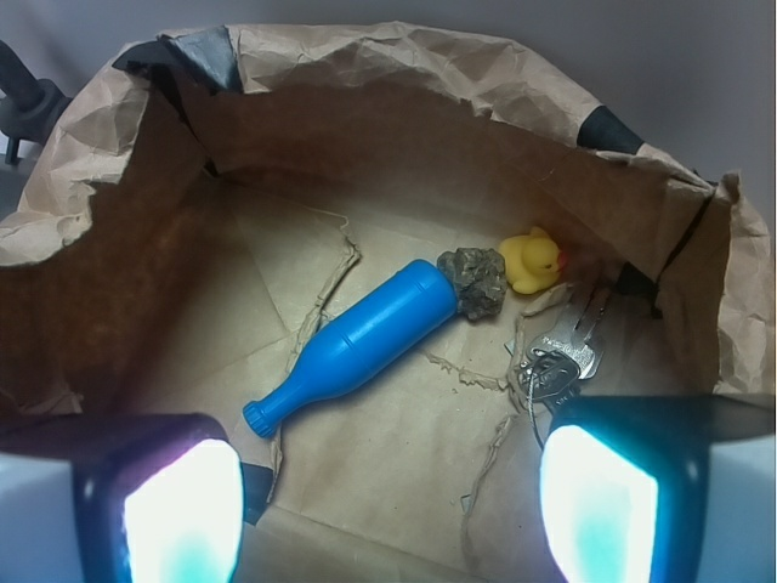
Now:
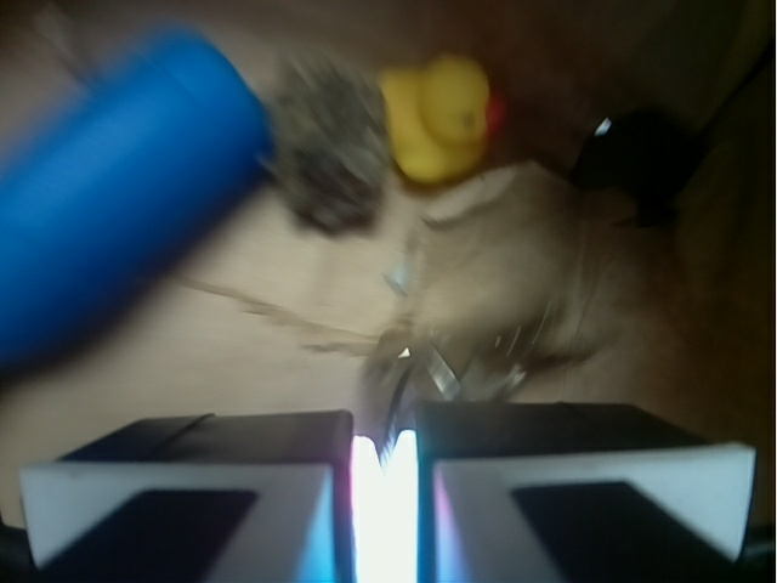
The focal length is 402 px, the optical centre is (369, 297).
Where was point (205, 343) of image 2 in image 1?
[412, 377]
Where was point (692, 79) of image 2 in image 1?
[648, 264]
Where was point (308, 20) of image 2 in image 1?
[461, 209]
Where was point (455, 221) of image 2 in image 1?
[543, 315]
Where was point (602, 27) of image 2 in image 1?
[609, 235]
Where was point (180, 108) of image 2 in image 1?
[414, 275]
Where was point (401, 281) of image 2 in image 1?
[512, 347]
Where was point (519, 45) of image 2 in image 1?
[577, 221]
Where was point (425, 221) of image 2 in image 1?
[523, 315]
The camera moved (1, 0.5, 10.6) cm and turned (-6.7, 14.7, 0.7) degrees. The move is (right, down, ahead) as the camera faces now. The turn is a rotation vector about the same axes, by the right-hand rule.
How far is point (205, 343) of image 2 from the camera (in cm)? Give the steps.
Match in image 1: (412, 377)
Lens distortion: small
With the camera's turn undone = (412, 377) rotated by (6.7, -14.7, -0.7) degrees = (309, 329)
Parallax in x = 309 - 205 = 104 px
Pixels from centre = 309 - 369 = -60 px
Depth = (focal length × move right - pixels from centre × move ahead) / parallax = (402 × 1 - (-60) × 10.6) / 104 = (402 - (-636)) / 104 = 1038 / 104 = 10.0 cm
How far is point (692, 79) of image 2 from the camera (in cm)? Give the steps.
Match in image 1: (648, 264)
Lens distortion: too large to triangulate
Depth by eye ≈ 6.2 cm
